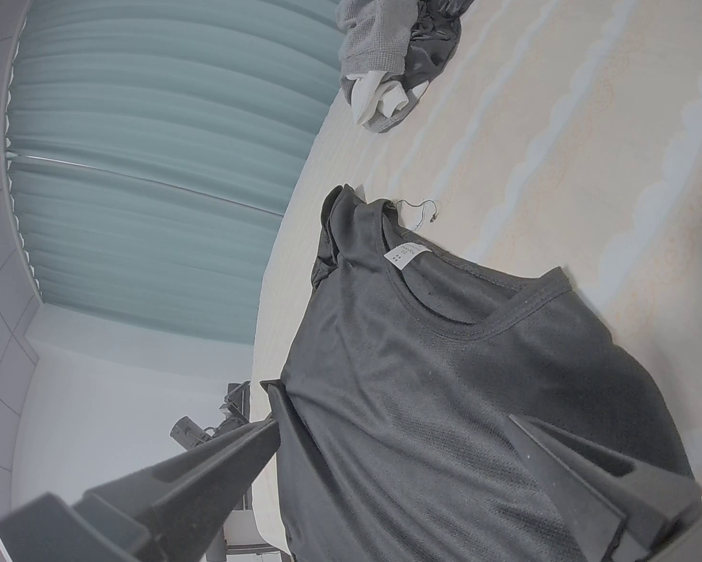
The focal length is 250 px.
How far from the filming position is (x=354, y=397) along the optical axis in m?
0.230

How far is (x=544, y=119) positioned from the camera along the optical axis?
0.111 metres

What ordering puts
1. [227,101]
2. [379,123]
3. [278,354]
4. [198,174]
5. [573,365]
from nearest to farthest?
[573,365] → [379,123] → [278,354] → [227,101] → [198,174]

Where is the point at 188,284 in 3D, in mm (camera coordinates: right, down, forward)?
(-1406, 11, 1968)

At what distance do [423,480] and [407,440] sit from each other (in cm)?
3.1

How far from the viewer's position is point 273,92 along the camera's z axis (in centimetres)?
120.6

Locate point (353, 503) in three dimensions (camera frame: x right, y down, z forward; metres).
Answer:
(-0.004, 0.214, 0.187)

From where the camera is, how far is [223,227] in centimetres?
170.6

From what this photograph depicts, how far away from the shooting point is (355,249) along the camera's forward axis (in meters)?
0.293

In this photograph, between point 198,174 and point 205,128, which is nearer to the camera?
point 205,128

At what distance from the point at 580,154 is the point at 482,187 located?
6.9 cm

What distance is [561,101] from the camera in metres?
0.100

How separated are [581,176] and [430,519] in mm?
221

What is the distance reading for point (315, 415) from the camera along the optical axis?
0.308 meters

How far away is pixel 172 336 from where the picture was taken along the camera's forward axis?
224.5 centimetres

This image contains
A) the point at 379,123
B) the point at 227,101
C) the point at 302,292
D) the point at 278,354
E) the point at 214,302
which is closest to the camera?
the point at 379,123

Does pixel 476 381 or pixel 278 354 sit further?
pixel 278 354

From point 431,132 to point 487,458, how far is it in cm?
27.8

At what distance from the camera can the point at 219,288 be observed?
6.805 ft

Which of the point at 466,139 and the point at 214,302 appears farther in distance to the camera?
the point at 214,302

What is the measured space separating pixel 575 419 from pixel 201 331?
2853 mm

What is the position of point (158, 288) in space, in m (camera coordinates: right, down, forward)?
(-1.703, 0.041, 1.910)

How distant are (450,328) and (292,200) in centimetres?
124.1
